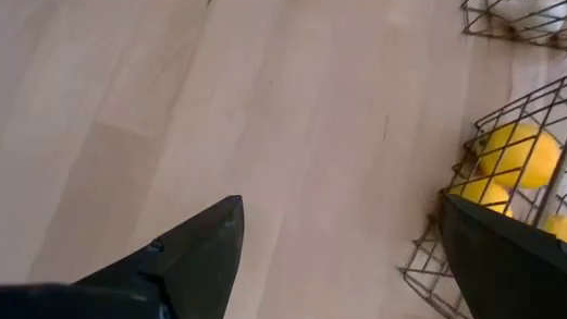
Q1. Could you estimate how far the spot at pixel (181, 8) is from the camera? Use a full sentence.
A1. The distance between the lens and the spot at pixel (181, 8) is 10.4 inches.

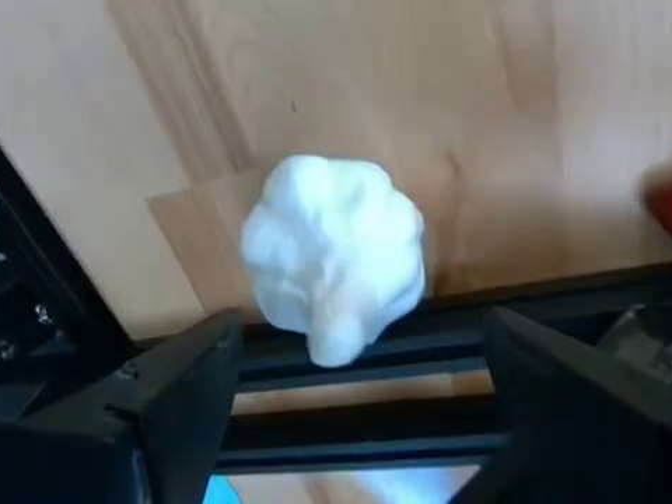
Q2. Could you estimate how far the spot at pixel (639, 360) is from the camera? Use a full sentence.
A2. The distance between the lens and the spot at pixel (639, 360) is 5.3 inches.

